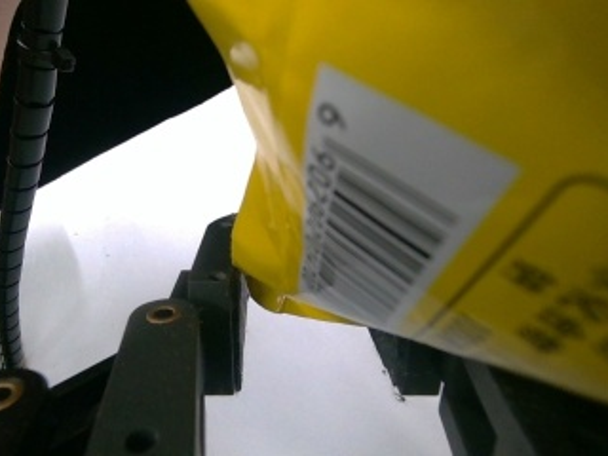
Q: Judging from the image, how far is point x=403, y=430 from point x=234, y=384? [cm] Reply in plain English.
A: As the crow flies, point x=403, y=430 to point x=234, y=384 is 12.9 cm.
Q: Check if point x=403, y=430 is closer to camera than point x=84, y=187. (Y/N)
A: Y
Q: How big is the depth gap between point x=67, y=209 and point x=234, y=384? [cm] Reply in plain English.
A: The range offset of point x=67, y=209 beyond point x=234, y=384 is 24.7 cm.
